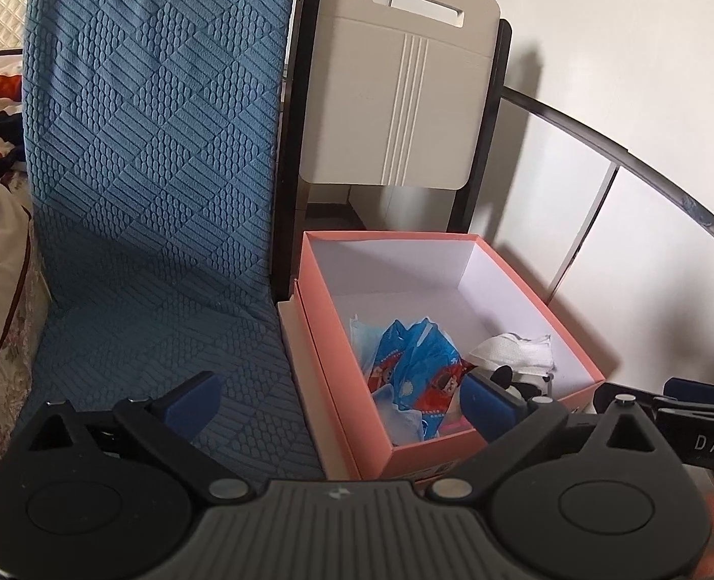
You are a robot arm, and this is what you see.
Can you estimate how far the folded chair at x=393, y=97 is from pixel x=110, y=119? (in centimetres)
37.7 cm.

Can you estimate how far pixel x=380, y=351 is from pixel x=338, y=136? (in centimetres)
28.5 cm.

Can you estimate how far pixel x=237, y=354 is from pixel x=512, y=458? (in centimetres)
43.7 cm.

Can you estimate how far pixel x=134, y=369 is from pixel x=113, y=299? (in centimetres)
14.2 cm.

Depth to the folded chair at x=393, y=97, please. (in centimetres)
47.5 cm.

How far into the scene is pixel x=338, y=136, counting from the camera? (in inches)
18.9 in.

